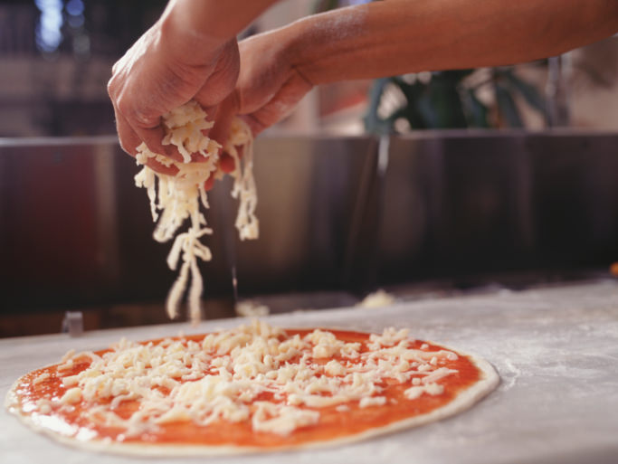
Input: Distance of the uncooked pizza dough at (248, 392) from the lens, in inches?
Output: 23.4 in.
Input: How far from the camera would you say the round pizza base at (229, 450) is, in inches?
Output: 20.4 in.
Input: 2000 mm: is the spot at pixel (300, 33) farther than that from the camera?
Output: Nope.
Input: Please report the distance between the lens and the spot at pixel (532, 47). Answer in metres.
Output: 0.769 m.
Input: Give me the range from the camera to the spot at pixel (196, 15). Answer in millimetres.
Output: 558 mm.
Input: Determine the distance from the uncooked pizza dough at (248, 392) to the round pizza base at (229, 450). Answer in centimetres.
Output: 8.0 cm.
